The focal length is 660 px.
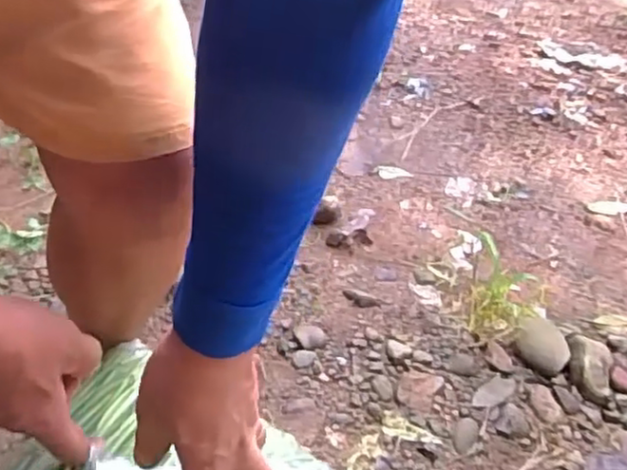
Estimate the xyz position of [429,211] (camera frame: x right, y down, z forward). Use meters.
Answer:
(0.199, -0.051, 1.192)

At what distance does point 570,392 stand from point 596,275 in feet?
0.89

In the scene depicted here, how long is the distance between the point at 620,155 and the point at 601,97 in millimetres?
218

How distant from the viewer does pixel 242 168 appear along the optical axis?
1.172 feet

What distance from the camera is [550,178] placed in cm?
131.0

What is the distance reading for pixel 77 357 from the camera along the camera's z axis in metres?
0.45

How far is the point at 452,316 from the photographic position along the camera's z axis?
996mm

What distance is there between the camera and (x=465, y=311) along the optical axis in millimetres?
997

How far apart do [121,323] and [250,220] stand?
30.4 cm

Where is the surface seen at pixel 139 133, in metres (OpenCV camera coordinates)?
(-0.111, -0.066, 0.400)

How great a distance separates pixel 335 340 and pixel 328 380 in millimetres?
66

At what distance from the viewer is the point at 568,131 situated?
4.675ft

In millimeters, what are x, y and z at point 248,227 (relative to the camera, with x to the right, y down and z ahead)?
(-39, -7, 371)

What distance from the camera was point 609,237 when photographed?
1176mm

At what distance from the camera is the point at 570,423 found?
0.89 meters

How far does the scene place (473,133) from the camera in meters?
1.38

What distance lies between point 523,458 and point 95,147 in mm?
670
